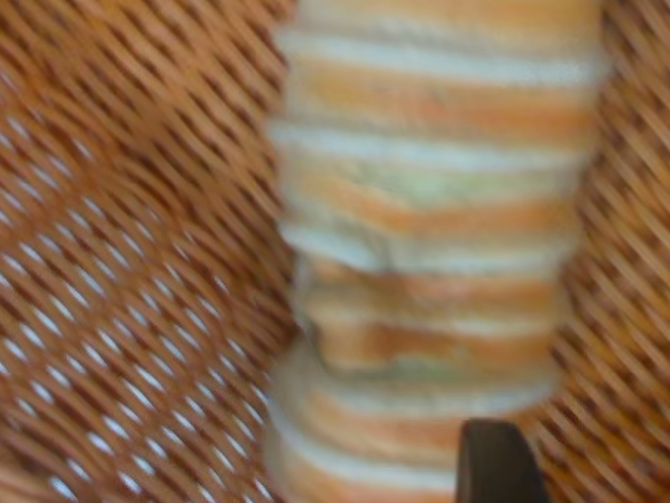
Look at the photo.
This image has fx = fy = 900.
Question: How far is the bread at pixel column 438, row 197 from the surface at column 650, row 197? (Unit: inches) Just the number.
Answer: 2.6

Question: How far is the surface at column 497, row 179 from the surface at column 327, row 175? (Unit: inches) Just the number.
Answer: 1.2

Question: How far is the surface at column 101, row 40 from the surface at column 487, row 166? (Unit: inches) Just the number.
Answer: 4.0

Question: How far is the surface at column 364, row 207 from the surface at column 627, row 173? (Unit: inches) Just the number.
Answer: 2.8

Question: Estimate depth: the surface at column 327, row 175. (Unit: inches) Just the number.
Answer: 6.8

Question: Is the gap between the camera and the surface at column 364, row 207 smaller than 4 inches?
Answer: No

